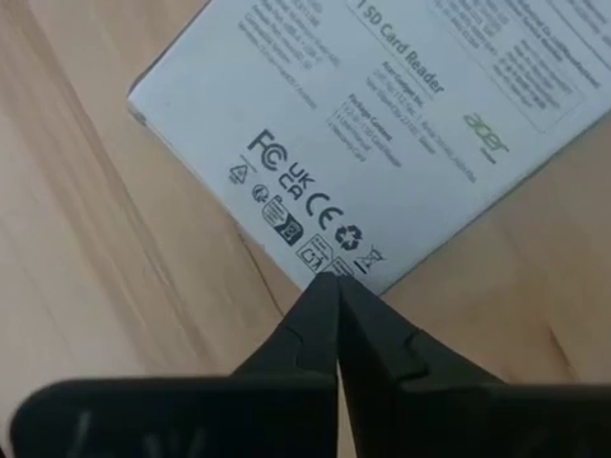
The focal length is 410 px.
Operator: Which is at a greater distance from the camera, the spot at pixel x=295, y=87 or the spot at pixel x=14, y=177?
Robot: The spot at pixel x=14, y=177.
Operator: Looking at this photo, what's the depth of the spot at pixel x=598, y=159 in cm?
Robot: 10.1 cm.
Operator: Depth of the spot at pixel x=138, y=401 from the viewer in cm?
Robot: 3.6 cm.
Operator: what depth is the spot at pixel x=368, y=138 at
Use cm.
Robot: 9.4 cm.
